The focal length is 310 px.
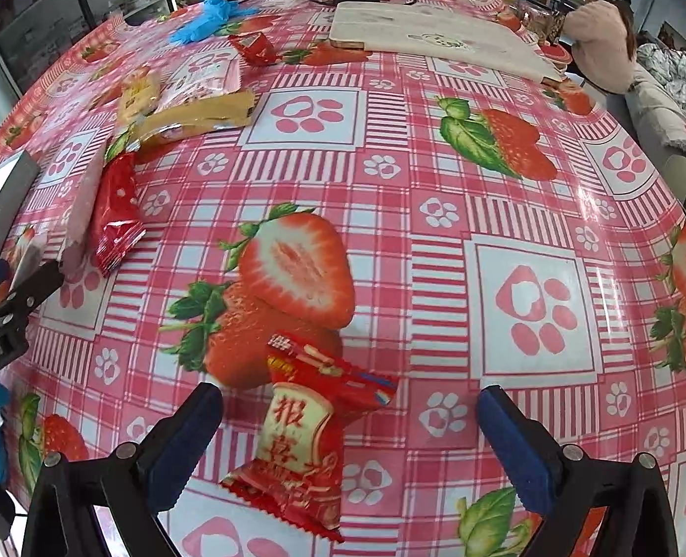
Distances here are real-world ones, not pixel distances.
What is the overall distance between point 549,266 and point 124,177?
0.24m

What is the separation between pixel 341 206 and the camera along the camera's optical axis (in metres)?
0.14

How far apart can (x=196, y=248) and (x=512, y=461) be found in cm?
15.7

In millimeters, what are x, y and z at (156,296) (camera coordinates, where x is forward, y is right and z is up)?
(126, -89, -7)

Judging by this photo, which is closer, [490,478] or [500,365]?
[490,478]

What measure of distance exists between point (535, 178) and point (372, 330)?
0.465 feet

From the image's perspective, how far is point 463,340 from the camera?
116 mm

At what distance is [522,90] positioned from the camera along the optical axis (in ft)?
0.68

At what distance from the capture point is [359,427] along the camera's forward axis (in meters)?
0.10

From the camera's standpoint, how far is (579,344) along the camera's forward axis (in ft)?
0.37

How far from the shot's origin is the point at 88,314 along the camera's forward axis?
12.3cm

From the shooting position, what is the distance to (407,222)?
0.462ft

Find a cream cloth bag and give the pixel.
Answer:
(435, 36)

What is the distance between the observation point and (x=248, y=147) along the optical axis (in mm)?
164

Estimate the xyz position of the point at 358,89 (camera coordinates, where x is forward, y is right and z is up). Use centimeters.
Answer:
(19.0, 1.0, 13.7)

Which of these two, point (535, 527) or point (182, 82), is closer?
point (535, 527)

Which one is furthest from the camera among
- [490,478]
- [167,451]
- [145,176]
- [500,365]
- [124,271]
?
[145,176]

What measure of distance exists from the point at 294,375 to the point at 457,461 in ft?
0.23
